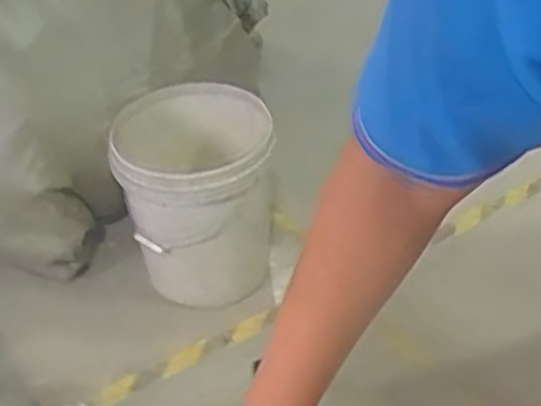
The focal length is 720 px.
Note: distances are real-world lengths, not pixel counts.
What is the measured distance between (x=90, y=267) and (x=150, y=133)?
1.236ft

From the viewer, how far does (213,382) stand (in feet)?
4.670

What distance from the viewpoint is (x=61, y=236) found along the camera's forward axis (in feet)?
5.093

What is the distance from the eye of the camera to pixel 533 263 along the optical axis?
142.7cm

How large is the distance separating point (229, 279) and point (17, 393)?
49.5cm

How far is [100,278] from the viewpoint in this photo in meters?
1.657

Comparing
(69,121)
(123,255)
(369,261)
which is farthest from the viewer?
(123,255)

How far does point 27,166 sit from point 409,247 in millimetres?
1141

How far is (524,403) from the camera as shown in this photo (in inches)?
52.24

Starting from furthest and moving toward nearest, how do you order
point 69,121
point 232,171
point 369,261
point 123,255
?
1. point 123,255
2. point 69,121
3. point 232,171
4. point 369,261

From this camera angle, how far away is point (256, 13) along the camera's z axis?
1.904 meters

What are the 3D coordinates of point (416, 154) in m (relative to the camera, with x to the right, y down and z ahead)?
(0.075, -0.024, 0.375)

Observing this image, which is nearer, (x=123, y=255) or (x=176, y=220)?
(x=176, y=220)

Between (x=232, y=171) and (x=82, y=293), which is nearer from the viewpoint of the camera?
(x=232, y=171)

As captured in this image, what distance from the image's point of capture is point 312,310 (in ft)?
1.624

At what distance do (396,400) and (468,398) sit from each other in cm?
13.6

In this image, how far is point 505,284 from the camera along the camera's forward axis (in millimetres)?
1423

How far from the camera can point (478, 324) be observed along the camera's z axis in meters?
1.421

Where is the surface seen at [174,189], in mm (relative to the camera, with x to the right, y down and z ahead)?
(-174, -24, 1303)

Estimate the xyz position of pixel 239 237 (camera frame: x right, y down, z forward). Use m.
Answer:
(-0.066, 0.073, 1.508)

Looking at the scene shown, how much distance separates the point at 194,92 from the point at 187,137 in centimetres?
10.0

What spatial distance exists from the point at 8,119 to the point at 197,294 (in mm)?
518
